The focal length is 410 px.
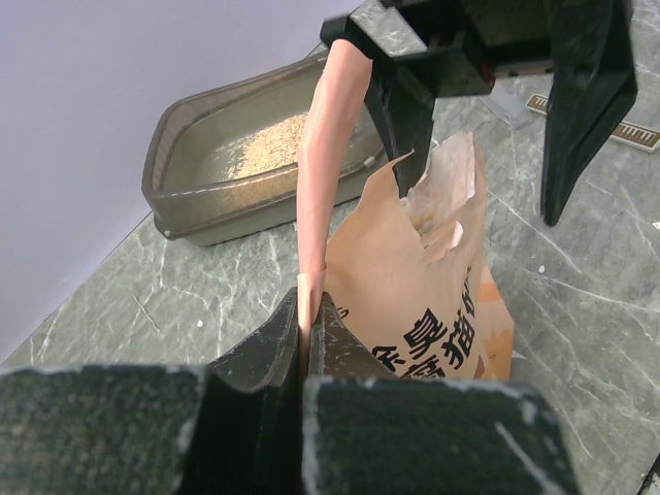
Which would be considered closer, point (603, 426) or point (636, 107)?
point (603, 426)

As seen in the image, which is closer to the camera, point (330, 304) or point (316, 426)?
point (316, 426)

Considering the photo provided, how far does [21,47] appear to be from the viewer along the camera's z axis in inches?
20.45

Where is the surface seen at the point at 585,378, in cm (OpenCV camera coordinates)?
(20.7, 10.4, 32.2)

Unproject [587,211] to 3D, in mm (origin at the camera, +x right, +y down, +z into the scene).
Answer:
(256, -38, 396)

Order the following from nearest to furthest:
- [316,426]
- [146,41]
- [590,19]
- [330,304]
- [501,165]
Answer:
[316,426], [330,304], [590,19], [501,165], [146,41]

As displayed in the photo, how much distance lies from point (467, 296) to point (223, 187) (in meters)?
0.35

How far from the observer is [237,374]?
0.07m

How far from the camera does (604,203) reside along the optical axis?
15.48 inches

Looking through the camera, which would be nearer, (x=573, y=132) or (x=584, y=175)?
(x=573, y=132)

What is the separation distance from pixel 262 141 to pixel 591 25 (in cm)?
55.4

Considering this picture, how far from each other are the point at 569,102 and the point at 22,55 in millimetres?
644

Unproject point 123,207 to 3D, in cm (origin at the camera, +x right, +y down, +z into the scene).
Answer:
(-35.3, -7.3, 69.0)

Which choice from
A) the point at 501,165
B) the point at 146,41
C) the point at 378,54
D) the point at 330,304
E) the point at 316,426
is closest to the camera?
the point at 316,426

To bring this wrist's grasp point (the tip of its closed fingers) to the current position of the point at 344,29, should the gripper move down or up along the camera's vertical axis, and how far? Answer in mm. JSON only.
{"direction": "up", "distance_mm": 130}

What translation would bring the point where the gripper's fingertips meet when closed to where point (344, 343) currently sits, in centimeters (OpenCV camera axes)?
(1.0, 0.4, -5.7)

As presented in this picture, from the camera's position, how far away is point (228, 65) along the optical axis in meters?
0.72

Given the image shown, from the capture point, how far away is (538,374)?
1.102ft

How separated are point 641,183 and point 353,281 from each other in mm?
383

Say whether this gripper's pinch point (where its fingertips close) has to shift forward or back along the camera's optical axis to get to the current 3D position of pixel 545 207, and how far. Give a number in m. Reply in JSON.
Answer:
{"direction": "forward", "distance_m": 0.056}

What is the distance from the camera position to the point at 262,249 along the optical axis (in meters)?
0.55

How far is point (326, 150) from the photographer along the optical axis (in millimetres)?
115

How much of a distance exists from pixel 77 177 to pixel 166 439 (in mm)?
716

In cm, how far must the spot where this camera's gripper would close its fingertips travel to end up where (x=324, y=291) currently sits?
1.2

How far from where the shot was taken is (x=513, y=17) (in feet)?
0.61

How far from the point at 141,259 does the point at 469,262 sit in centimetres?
55.9

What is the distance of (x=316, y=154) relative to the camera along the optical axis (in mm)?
115
